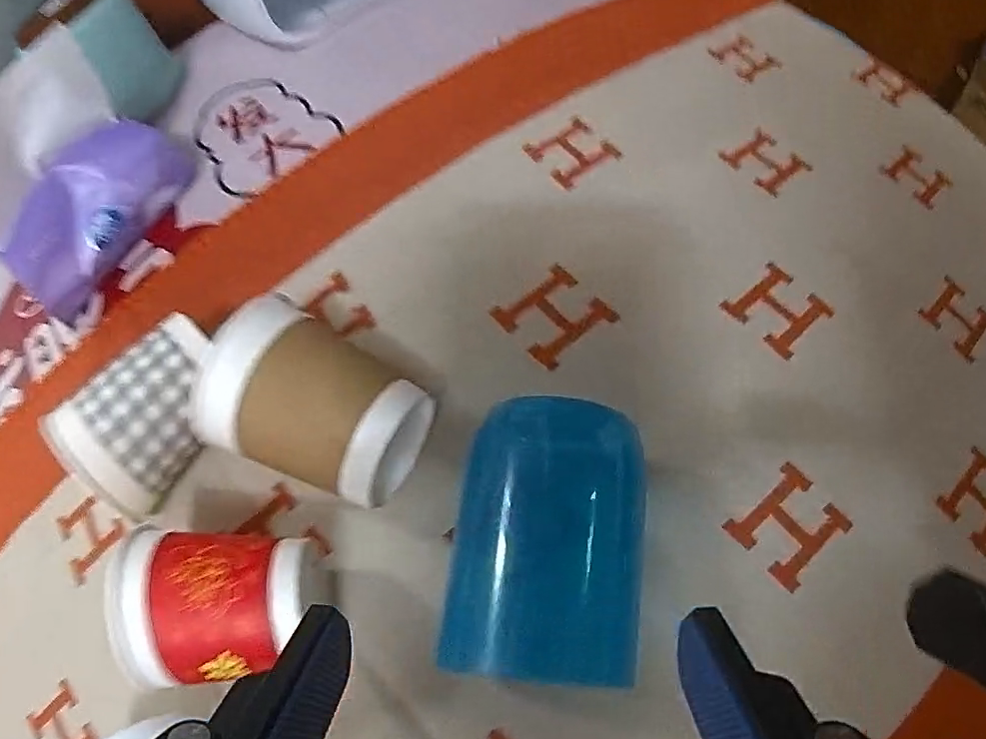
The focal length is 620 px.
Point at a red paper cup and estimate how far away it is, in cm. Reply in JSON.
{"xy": [195, 607], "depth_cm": 21.0}
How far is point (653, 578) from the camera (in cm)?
26.6
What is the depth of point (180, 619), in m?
0.208
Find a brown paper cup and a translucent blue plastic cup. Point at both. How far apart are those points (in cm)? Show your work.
Brown paper cup: at (284, 391), depth: about 23.9 cm
Translucent blue plastic cup: at (544, 580), depth: about 21.8 cm
Gap in the image plane: about 12.7 cm
Depth gap = 23.9 - 21.8 = 2.1 cm
Straight-line distance = sqrt(gap in the image plane^2 + depth gap^2) = sqrt(12.7^2 + 2.1^2) = 12.9 cm
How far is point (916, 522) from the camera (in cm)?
26.3
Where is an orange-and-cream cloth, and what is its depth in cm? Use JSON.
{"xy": [672, 206], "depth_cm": 33.2}
